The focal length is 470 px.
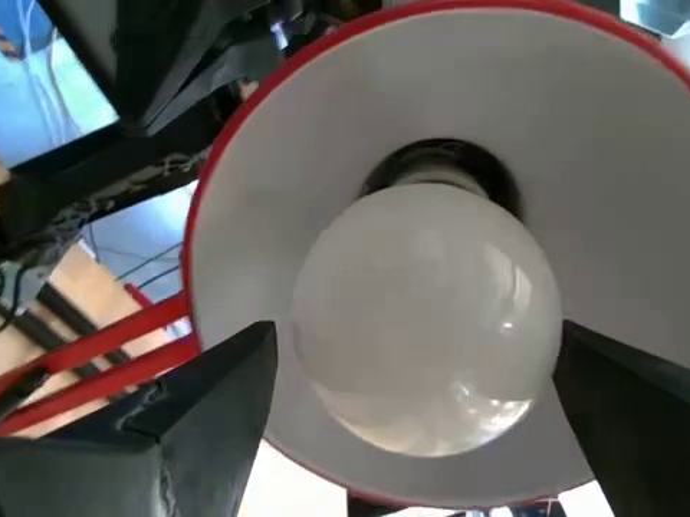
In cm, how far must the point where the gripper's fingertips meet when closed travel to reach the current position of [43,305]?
70.1

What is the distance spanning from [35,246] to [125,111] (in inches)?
20.52

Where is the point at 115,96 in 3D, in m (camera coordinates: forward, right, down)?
(0.157, -0.075, -0.053)

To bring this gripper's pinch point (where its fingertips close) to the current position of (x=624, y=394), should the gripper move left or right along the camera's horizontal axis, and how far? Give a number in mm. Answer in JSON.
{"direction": "right", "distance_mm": 30}

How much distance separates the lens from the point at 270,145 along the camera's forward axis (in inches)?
4.80

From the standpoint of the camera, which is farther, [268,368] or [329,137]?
[329,137]

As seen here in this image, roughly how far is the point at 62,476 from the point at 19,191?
0.58 meters

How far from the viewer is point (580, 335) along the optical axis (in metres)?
0.09

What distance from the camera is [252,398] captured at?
9.0cm

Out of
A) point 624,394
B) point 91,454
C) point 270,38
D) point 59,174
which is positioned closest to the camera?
point 91,454

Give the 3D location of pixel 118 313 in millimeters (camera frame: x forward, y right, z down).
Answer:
(793, -374, 92)

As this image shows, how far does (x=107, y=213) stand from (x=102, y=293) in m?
0.28

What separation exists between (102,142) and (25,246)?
18.7cm

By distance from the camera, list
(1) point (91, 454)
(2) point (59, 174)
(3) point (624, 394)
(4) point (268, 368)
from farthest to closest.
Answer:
(2) point (59, 174) > (4) point (268, 368) > (3) point (624, 394) > (1) point (91, 454)

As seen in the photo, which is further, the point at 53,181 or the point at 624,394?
the point at 53,181

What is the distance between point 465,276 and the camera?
0.09 metres

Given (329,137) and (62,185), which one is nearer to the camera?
(329,137)

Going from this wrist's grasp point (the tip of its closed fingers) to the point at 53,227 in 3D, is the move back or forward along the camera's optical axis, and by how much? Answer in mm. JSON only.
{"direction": "forward", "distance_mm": 436}

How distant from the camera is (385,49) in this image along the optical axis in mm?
107

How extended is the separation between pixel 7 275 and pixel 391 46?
0.65 metres

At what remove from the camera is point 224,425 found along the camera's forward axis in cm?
7.9

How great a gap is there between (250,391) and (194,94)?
133mm

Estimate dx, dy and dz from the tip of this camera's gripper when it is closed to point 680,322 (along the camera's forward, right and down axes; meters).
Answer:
(0.015, 0.076, -0.001)

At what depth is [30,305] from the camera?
2.097ft

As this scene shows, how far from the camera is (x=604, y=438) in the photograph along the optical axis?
0.266 ft

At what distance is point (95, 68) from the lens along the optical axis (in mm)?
159

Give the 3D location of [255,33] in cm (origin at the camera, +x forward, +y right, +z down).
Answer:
(18.7, -3.5, -8.9)
